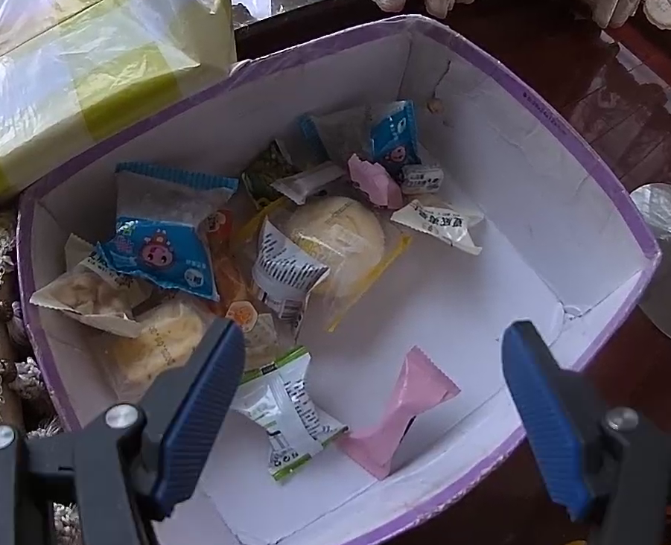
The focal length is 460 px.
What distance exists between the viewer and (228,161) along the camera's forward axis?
32.3cm

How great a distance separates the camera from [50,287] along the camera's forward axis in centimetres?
21.6

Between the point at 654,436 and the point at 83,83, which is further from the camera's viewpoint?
the point at 83,83

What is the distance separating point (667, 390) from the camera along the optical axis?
0.741 metres

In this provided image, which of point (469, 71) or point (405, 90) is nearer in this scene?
point (469, 71)

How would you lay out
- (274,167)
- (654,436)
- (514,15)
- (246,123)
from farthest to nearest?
1. (514,15)
2. (274,167)
3. (246,123)
4. (654,436)

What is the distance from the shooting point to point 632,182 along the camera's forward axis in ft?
3.591

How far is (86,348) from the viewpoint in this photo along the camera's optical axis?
238 millimetres

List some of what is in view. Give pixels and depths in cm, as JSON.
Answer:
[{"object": "pink packet", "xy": [398, 415], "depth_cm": 26.3}, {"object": "green-and-white packet", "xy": [287, 406], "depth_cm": 26.3}, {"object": "pink cartoon", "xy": [160, 257], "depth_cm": 24.3}, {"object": "wrapped bun", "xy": [337, 229], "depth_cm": 30.0}]

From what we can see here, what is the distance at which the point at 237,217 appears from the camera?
31.4 cm

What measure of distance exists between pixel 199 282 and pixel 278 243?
59 mm

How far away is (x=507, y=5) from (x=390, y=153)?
1378 mm

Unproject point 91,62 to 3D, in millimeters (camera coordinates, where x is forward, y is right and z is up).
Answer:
(230, -153, 122)

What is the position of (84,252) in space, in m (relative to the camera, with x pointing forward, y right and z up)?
(0.252, -0.155, 0.007)

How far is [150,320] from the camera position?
24.7 cm

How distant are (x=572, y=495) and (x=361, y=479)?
0.230m

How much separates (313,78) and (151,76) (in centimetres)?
11.8

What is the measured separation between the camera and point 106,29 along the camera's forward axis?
0.794ft
